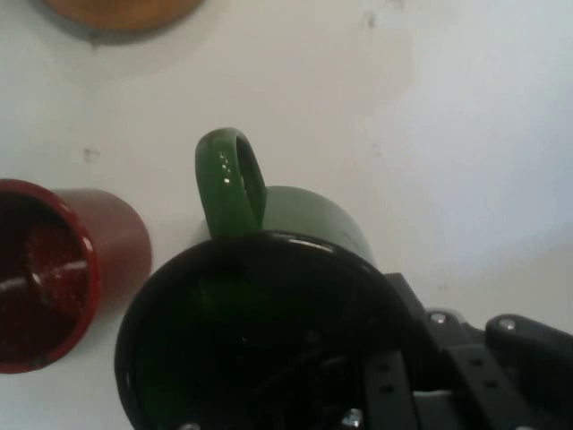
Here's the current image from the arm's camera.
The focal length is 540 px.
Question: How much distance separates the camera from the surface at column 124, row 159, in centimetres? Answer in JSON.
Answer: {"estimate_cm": 35.2}

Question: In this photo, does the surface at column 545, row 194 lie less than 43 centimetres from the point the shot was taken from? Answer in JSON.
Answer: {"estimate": true}

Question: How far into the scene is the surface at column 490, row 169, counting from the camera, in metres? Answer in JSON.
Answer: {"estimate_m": 0.328}

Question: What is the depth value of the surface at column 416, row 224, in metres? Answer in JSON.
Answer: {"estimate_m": 0.334}

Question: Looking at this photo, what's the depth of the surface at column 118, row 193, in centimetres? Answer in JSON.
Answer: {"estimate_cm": 35.3}

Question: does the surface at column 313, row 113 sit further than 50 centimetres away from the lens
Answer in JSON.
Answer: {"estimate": false}

